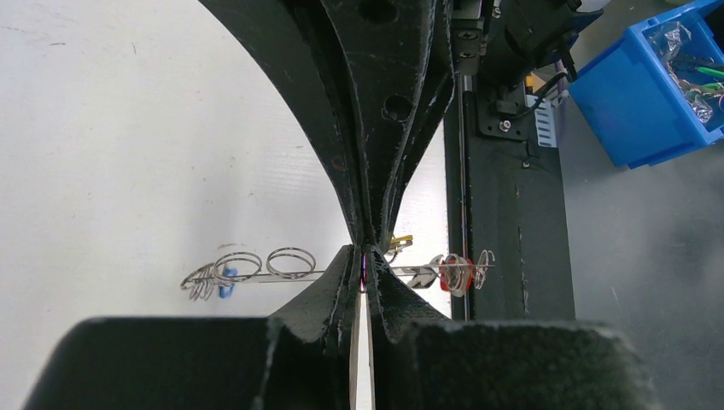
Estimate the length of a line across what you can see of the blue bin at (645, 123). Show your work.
Actual size: about 15.2 cm
Opposite edges: (637, 23), (688, 151)
Apparent size = sqrt((688 - 637)^2 + (151 - 23)^2) = 138 px
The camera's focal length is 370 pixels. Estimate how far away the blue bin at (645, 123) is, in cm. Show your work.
Depth = focal length * actual size / apparent size = 370 * 15.2 / 138 = 40.8 cm
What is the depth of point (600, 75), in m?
0.453
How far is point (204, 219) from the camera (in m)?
0.360
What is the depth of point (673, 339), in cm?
45.2
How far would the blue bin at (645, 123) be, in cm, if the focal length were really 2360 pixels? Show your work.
Depth = focal length * actual size / apparent size = 2360 * 15.2 / 138 = 259.9 cm
